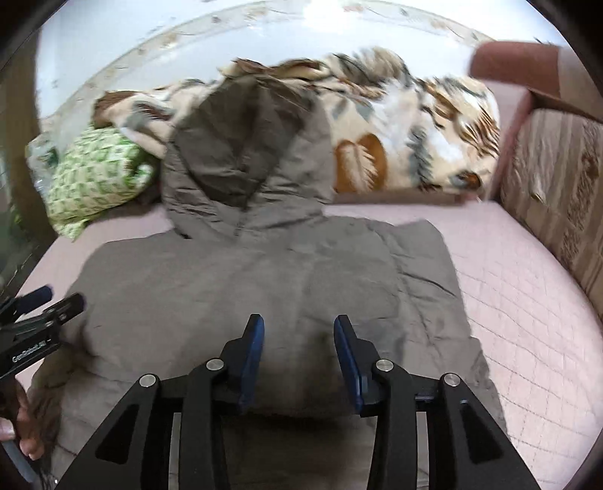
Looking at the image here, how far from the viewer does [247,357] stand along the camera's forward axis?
0.082m

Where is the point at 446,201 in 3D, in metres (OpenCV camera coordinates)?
(0.330, -0.129, 0.424)

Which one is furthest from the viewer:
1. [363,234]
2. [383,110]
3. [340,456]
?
[383,110]

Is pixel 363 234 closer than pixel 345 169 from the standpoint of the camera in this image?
Yes

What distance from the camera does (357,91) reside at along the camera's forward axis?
418 millimetres

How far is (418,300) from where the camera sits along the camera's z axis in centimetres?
17.8

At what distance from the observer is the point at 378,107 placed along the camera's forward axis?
1.221 feet

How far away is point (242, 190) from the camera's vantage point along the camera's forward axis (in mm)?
372

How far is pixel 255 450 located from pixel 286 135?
360 mm

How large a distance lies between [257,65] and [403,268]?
0.574 m

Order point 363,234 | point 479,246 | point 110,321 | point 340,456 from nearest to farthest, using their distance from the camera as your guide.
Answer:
point 340,456
point 110,321
point 363,234
point 479,246

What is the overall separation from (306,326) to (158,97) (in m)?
0.672

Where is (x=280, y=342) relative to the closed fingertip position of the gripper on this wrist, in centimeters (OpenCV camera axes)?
(-1.3, 1.9, 1.9)

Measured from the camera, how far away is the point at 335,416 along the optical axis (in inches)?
5.24

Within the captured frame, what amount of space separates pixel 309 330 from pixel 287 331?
0.016 metres

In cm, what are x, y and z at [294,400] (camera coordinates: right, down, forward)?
(-0.2, 8.7, 12.4)

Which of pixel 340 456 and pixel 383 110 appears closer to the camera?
pixel 340 456

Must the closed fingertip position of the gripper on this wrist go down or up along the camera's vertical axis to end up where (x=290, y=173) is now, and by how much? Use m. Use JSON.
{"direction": "up", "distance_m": 0.158}

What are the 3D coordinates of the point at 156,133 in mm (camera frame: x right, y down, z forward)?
(-290, -258, 357)

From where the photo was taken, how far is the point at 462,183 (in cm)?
35.5

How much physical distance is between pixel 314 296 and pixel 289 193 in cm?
20.0

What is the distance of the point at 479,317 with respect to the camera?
0.204m

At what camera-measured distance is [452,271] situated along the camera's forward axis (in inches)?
7.86

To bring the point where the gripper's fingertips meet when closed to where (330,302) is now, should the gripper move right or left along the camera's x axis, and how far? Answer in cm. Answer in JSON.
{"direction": "right", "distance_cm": 2.3}

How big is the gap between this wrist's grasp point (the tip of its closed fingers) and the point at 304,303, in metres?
0.040

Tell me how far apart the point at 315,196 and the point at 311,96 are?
0.503ft
